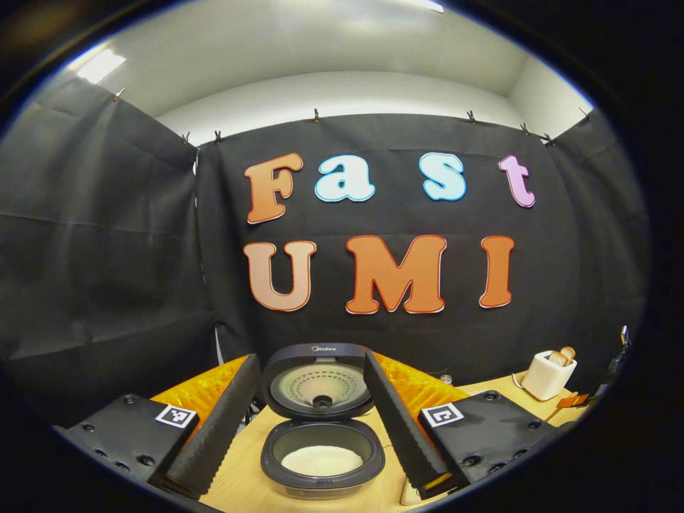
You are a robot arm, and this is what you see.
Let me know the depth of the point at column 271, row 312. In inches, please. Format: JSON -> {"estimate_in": 34.4}
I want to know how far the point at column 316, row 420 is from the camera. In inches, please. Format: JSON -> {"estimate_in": 14.3}
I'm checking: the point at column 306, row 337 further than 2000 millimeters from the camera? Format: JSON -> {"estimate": false}
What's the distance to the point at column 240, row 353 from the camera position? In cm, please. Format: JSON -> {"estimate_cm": 91.6}
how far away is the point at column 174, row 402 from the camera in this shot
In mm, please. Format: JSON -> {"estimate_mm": 66}
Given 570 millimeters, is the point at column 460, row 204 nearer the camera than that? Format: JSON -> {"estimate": false}
